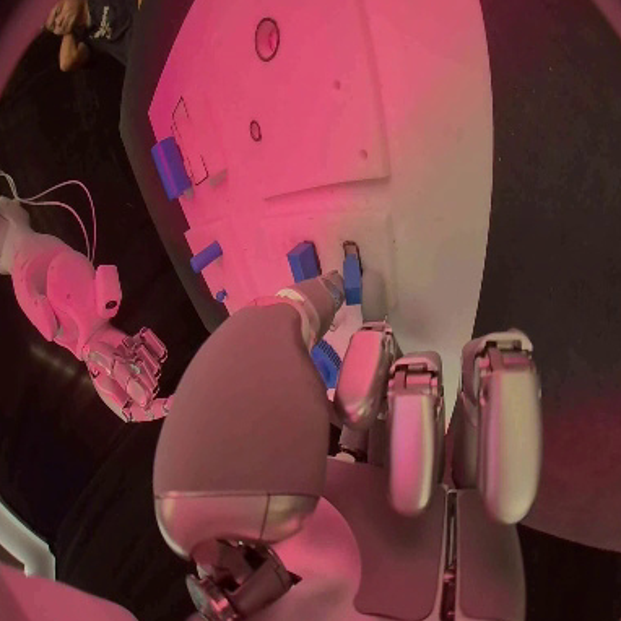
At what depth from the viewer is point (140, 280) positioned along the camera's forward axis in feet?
2.637

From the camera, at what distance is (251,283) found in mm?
258

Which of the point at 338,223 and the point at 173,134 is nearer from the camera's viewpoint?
the point at 338,223

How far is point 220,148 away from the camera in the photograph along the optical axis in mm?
173

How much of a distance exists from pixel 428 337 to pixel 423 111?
0.110 metres

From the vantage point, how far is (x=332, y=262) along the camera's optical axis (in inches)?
6.02

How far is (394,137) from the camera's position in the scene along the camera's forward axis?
0.091m

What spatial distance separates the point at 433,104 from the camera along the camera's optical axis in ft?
0.237

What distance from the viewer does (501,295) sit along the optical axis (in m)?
0.091

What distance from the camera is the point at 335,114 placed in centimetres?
9.7

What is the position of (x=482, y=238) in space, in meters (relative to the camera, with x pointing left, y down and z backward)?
(-0.083, -0.030, -0.086)

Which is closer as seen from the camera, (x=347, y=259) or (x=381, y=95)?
(x=381, y=95)

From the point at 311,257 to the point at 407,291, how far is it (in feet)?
0.221

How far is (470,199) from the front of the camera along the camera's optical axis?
0.082 m

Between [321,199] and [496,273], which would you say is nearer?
[496,273]

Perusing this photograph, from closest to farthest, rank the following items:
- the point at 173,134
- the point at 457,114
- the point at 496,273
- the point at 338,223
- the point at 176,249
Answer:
the point at 457,114 < the point at 496,273 < the point at 338,223 < the point at 173,134 < the point at 176,249

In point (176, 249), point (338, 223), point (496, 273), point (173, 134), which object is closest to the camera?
point (496, 273)

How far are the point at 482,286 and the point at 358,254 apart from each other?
2.95 inches

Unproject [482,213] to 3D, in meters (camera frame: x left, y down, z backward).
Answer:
(-0.079, -0.039, -0.081)

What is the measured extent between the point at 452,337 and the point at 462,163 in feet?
0.278

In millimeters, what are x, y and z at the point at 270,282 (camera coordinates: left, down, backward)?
(42, -24, -228)

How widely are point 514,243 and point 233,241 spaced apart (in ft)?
0.809

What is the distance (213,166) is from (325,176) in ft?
0.387
